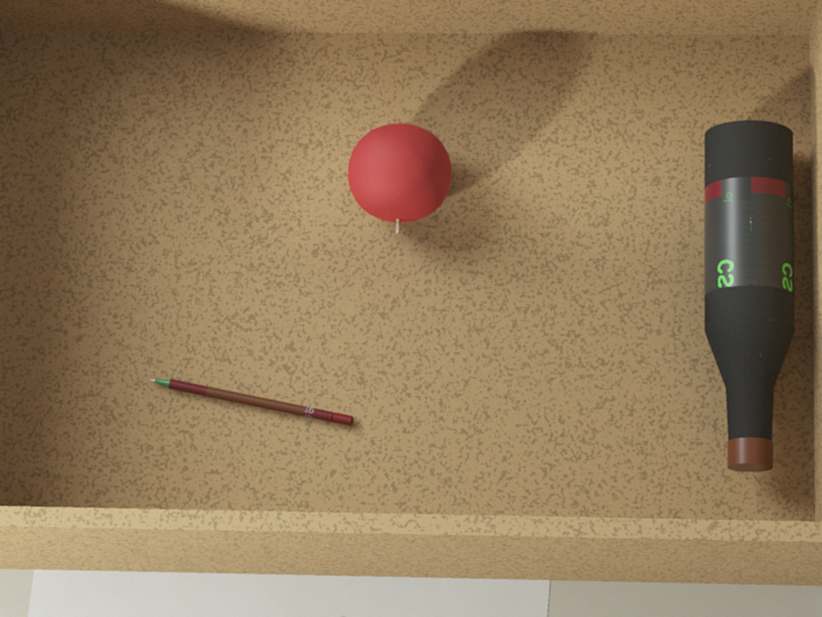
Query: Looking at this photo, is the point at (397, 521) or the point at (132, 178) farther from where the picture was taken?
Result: The point at (132, 178).
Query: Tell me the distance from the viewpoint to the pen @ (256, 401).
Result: 1.68 meters.
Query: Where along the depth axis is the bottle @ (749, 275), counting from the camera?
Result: 1.63 meters.
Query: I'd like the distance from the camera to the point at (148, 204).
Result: 1.73 meters.
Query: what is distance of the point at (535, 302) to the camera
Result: 1.69 meters.
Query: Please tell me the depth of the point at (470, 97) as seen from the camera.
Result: 1.73 meters.
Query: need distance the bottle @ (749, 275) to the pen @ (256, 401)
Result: 0.34 meters.
